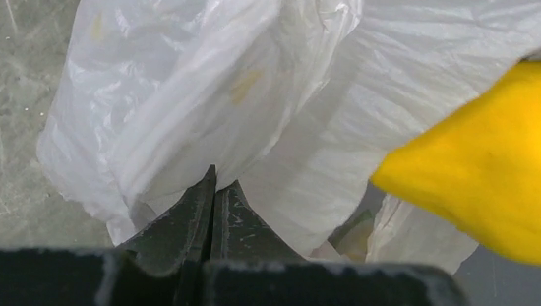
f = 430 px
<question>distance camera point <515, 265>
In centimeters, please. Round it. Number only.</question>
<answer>37</answer>
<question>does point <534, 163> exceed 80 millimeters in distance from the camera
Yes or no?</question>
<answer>yes</answer>
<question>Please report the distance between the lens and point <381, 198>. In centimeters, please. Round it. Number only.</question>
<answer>22</answer>
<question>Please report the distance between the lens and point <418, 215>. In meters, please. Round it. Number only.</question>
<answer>0.23</answer>
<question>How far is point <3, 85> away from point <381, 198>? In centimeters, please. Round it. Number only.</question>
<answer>25</answer>
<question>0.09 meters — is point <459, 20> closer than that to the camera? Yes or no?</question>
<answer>no</answer>
